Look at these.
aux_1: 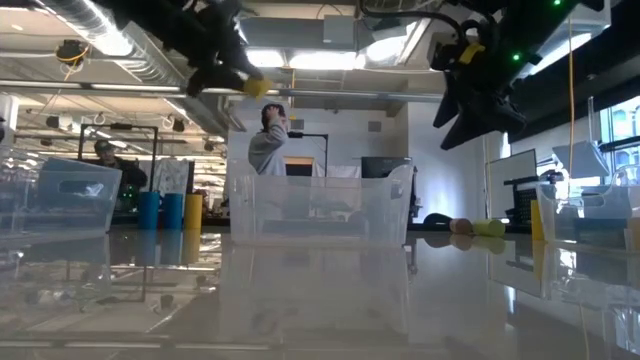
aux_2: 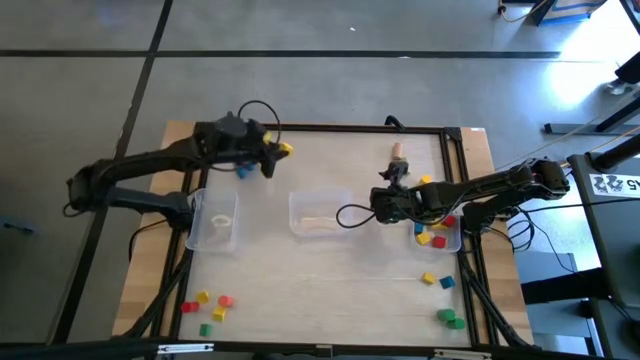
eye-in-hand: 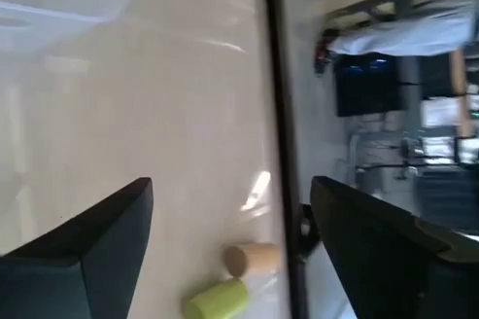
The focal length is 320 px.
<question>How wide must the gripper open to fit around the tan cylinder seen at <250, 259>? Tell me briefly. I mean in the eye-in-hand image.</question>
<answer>Looks like 3.3 centimetres.</answer>
